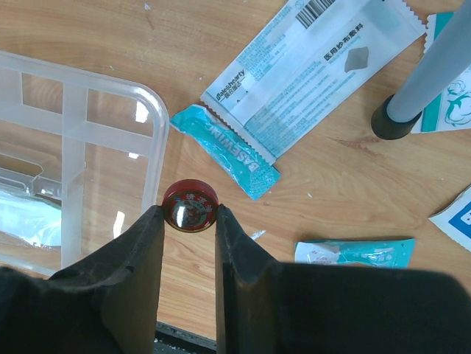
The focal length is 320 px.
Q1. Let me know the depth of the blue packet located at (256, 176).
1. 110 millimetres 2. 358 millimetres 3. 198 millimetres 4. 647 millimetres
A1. 3

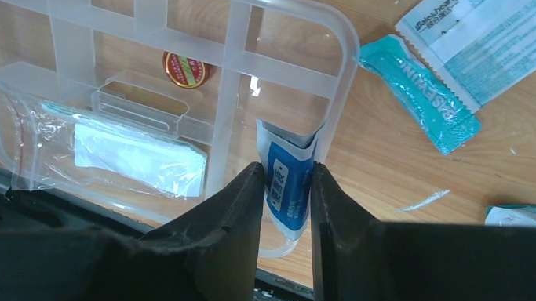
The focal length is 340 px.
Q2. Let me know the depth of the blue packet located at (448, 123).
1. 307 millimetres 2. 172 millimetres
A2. 2

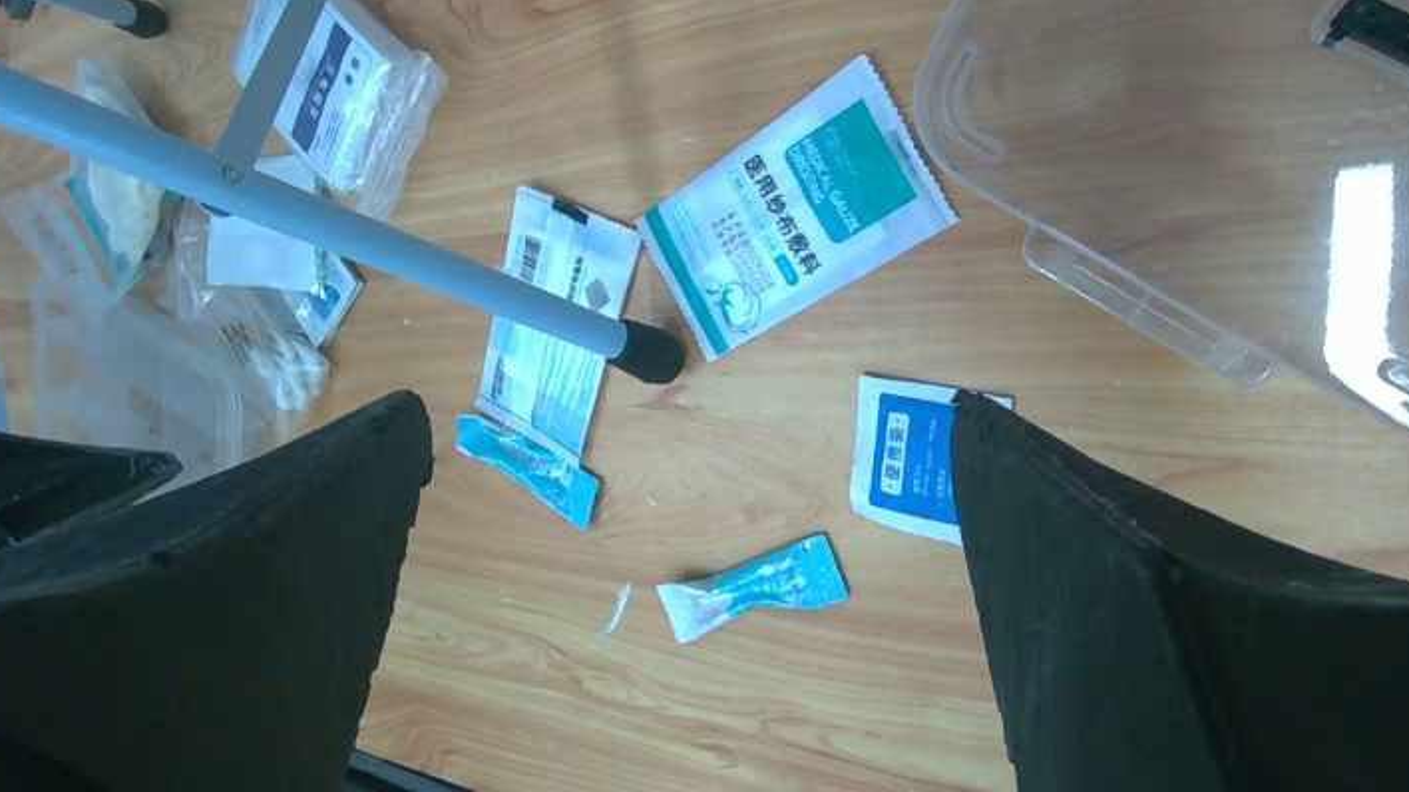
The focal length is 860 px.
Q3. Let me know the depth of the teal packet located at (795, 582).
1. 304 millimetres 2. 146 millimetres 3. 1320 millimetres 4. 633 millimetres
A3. 1

